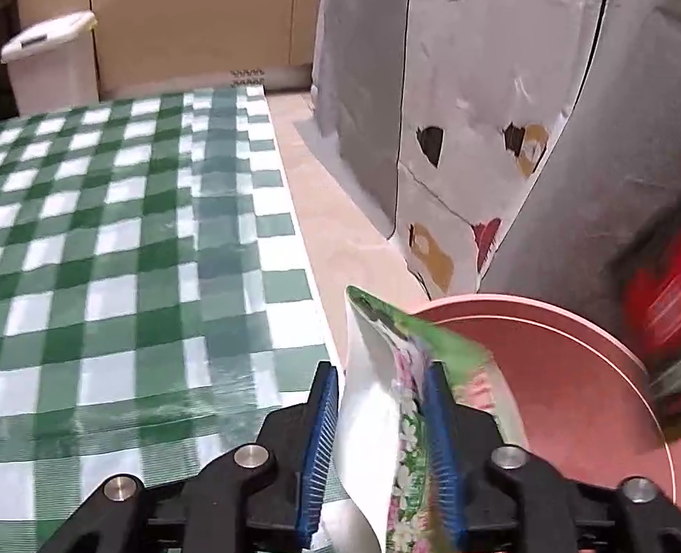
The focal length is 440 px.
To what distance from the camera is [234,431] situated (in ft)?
0.612

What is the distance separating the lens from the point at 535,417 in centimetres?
34.8

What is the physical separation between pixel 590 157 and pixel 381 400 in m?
0.244

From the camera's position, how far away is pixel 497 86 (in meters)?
0.417

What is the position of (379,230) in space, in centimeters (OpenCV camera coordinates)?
(7.1, -8.4, 79.7)

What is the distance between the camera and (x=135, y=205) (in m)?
0.301

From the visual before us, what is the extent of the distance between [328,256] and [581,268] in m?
0.499

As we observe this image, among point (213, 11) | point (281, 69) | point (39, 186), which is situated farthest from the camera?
point (281, 69)

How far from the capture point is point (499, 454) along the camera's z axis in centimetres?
7.7

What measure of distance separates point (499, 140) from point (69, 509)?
0.490 metres

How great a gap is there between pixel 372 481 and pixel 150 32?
119.6 cm

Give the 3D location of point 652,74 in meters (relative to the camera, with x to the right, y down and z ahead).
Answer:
(0.196, -0.129, 0.203)

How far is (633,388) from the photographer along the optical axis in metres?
0.261

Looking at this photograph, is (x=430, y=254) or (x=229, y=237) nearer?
(x=229, y=237)

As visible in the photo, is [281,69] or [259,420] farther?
[281,69]

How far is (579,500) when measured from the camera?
0.219 ft

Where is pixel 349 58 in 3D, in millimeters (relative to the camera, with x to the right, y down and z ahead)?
(10, -430, 789)

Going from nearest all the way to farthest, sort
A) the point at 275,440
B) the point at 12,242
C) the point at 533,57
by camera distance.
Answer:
1. the point at 275,440
2. the point at 12,242
3. the point at 533,57

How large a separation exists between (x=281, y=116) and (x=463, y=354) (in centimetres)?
109.9

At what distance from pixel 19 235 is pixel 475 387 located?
0.332m

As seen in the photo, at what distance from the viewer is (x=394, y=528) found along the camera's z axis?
107mm

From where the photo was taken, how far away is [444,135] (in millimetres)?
537
